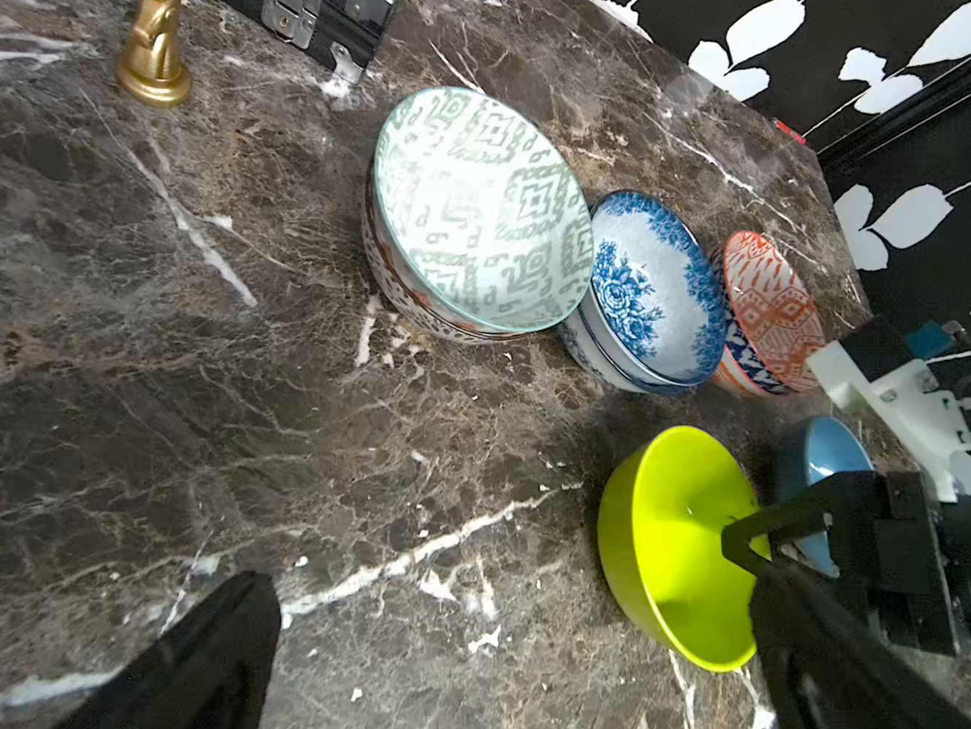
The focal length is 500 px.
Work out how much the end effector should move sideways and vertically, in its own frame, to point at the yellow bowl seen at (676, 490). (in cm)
right 10.0 centimetres, down 13.9 centimetres
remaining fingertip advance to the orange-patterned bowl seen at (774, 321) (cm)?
27.5 centimetres
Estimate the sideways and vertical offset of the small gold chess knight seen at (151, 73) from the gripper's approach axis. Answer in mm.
left 160 millimetres, up 78 millimetres
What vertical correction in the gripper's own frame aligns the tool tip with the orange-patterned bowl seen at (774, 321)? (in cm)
down 8.9 centimetres
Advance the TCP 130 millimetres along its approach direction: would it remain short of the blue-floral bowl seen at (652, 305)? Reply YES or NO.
YES
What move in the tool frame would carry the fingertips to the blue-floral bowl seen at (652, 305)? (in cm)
right 9.6 centimetres, down 6.2 centimetres, forward 24.5 centimetres
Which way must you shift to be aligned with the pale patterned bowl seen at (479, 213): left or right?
left
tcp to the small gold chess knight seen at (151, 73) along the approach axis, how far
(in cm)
17.9 centimetres
